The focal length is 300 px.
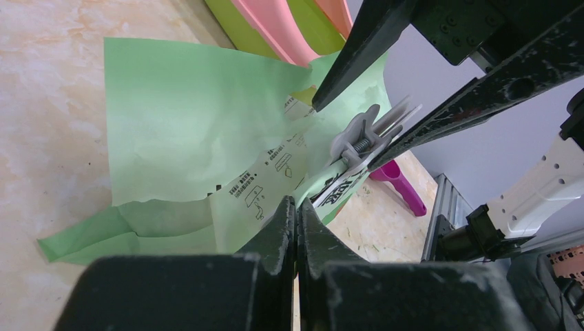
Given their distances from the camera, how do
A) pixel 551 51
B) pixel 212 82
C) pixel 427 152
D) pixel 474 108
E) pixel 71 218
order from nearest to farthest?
pixel 551 51 < pixel 474 108 < pixel 212 82 < pixel 71 218 < pixel 427 152

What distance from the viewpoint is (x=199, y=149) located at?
164 millimetres

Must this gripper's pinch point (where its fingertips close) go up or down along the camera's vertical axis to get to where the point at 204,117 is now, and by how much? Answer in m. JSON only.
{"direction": "up", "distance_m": 0.046}

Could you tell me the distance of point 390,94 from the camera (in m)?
0.826

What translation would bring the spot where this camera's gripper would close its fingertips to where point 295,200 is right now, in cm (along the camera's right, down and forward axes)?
(-0.1, -0.3, -1.0)

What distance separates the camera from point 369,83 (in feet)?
0.697

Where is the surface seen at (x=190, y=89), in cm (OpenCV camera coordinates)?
(-5.7, -4.0, 15.8)

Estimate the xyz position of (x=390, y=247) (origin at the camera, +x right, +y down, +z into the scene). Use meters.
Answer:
(0.153, 0.134, 0.486)

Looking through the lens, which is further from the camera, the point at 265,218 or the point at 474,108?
the point at 265,218

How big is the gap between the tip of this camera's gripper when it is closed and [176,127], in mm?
74

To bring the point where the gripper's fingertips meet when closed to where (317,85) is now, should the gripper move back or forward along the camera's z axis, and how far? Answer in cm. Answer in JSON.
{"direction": "forward", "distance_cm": 6.4}

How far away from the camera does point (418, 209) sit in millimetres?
591

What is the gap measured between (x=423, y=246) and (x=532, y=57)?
519 millimetres

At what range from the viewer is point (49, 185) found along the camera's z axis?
0.231m

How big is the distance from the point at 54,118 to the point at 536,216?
0.597 meters

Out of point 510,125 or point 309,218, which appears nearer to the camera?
point 309,218

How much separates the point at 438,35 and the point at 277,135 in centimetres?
11.3

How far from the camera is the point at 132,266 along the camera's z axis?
0.108 feet

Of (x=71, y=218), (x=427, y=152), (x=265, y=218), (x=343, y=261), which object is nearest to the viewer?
(x=343, y=261)

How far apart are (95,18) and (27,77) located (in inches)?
5.01

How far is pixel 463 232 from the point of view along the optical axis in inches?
21.62

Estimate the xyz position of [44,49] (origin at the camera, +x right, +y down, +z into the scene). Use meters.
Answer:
(-0.246, -0.112, 0.287)

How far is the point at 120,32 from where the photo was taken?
361 mm

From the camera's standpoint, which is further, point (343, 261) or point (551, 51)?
point (551, 51)

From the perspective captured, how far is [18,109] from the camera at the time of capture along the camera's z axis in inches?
9.65

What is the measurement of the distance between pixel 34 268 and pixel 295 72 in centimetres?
22.2

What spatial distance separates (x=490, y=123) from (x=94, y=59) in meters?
0.824
